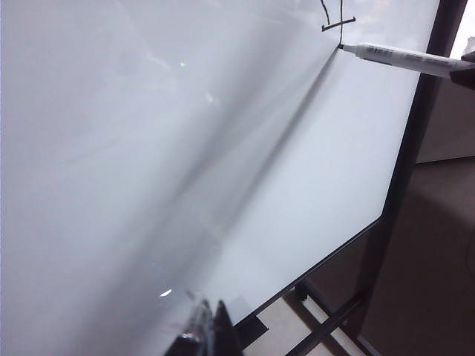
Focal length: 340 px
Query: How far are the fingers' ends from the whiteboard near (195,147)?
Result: About 21 cm
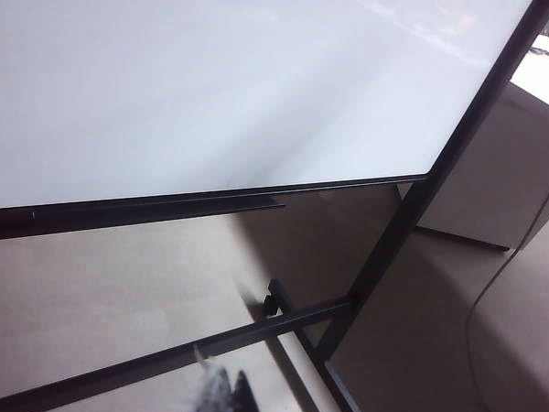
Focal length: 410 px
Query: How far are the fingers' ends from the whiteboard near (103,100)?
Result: About 33 cm
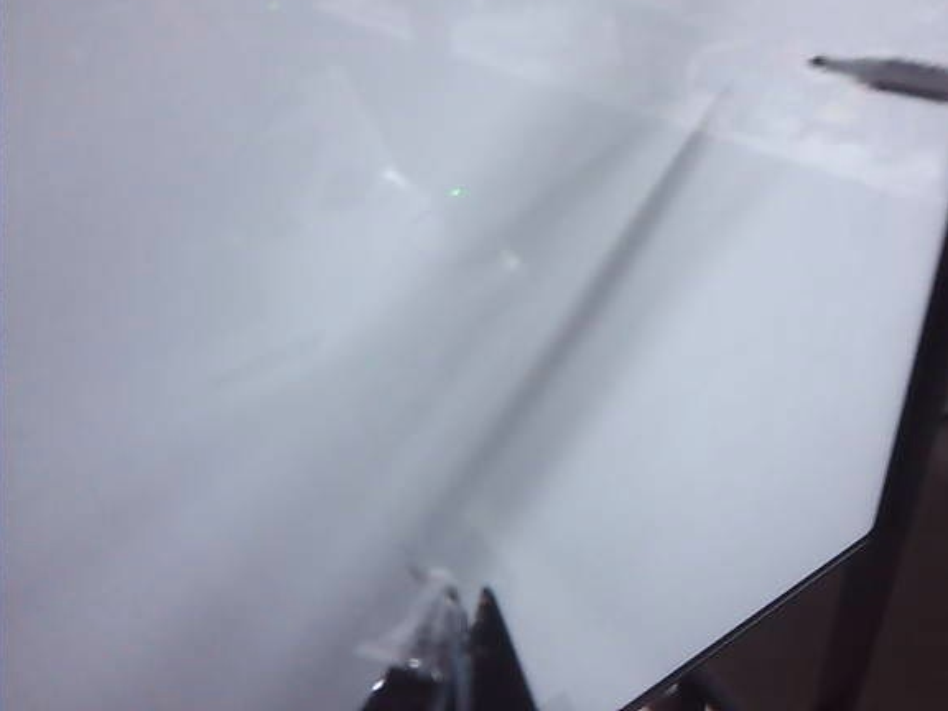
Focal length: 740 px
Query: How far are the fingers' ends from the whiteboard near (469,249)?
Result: About 21 cm
